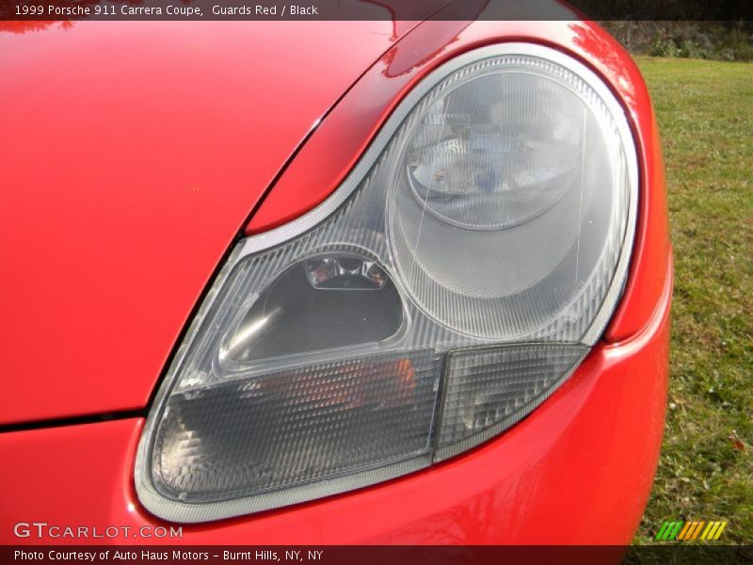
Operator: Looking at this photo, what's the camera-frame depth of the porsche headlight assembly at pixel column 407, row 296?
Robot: approximately 83.9 centimeters
